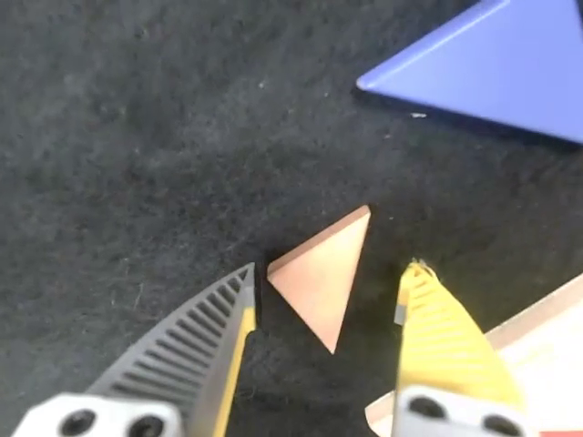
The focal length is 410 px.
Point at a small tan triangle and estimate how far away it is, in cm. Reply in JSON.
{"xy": [312, 277], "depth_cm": 12.1}
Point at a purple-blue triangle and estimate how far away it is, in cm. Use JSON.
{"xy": [505, 63], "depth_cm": 8.9}
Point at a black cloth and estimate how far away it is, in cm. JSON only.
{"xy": [183, 138], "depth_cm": 10.5}
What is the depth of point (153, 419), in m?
0.071
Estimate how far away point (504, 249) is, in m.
0.125
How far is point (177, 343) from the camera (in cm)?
9.2
